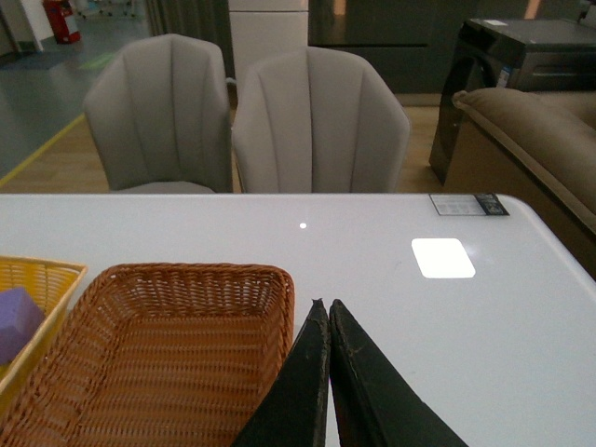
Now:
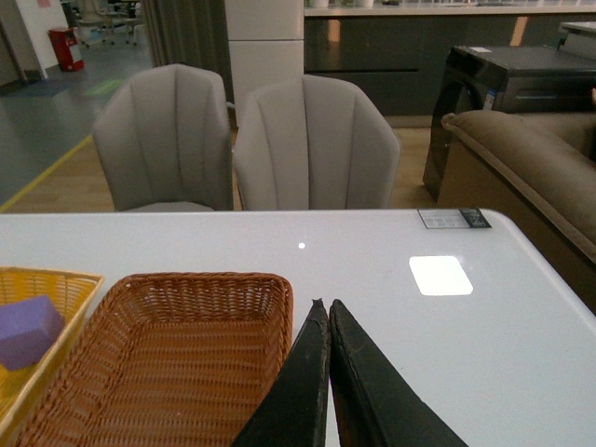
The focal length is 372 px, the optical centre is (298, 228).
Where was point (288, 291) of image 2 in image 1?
[289, 285]
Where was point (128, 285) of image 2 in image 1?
[114, 276]
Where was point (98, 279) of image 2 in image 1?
[80, 269]
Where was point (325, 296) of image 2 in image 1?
[327, 293]
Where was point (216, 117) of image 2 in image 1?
[215, 92]
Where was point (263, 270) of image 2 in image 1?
[261, 261]
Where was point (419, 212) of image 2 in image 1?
[431, 197]
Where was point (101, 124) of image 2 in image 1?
[92, 98]
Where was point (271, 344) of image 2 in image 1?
[269, 343]
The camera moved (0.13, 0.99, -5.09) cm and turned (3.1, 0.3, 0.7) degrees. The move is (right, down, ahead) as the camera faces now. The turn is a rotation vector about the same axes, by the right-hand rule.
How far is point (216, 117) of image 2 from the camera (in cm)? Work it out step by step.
Match in image 1: (215, 92)
Lens distortion: small
Without the rotation = (215, 92) rotated by (-3.1, -0.3, -0.7) degrees = (213, 115)
Shift in x = 213 - 216 = -3 px, too small to triangulate
Depth by eye: about 111.1 cm
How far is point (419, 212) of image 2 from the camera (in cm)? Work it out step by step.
Match in image 1: (431, 197)
Lens distortion: small
Without the rotation = (431, 197) rotated by (-3.1, -0.3, -0.7) degrees = (428, 216)
Shift in x = 428 - 419 = 9 px, too small to triangulate
Depth by eye: about 80.8 cm
